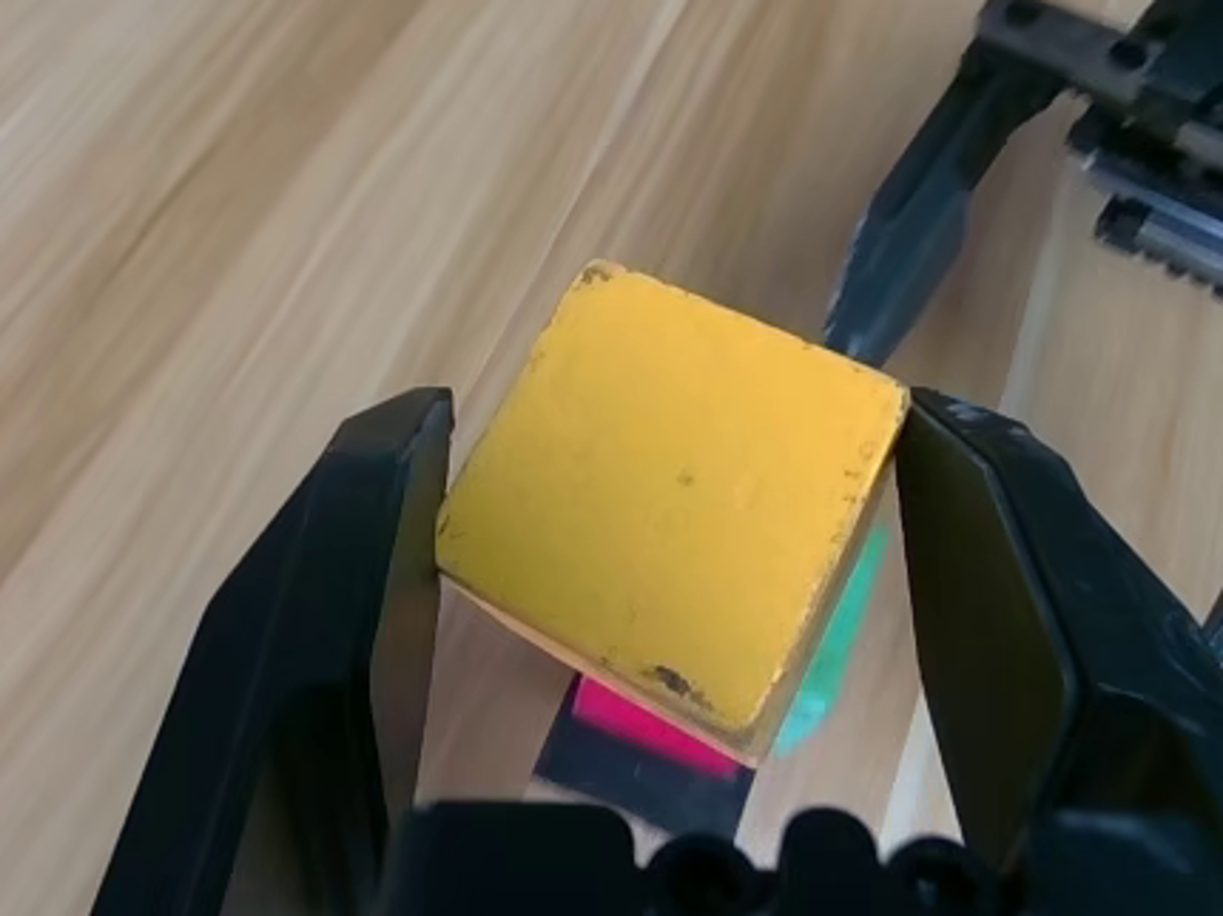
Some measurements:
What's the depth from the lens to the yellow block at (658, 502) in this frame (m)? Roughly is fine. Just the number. 0.11
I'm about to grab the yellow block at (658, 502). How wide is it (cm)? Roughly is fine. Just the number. 4
